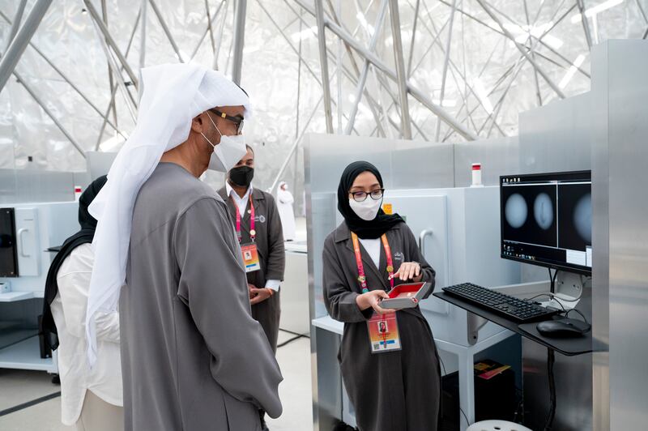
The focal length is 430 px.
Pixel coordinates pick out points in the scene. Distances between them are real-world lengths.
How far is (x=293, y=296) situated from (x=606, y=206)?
401 cm

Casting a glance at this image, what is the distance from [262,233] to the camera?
3215 mm

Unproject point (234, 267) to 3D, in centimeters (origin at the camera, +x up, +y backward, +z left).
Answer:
(-14, -119, 25)

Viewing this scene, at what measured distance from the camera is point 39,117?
30.0 feet

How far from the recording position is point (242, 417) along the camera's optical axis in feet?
4.04

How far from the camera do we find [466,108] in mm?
13227

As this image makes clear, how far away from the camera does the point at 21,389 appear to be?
3.85 meters

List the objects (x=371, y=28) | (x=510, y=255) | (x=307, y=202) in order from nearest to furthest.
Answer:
(x=510, y=255)
(x=307, y=202)
(x=371, y=28)

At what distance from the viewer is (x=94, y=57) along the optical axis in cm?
1034

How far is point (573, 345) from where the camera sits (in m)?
1.48

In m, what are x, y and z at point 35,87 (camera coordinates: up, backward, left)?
(2.74, -9.21, 6.17)

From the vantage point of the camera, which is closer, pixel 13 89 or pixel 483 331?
pixel 483 331

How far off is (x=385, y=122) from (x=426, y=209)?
312 inches

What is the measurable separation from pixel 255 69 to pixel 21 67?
6.73m

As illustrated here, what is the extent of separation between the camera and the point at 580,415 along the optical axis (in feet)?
8.07

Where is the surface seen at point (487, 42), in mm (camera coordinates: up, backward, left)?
(5447, -13586, -5141)

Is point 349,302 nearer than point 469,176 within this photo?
Yes

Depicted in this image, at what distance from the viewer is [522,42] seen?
483 inches

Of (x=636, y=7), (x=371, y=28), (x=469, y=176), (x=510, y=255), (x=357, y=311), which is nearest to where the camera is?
(x=357, y=311)

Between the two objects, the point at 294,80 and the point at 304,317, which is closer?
the point at 304,317

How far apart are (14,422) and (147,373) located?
2.93 metres

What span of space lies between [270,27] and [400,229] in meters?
13.6

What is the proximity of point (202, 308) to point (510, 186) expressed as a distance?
1931mm
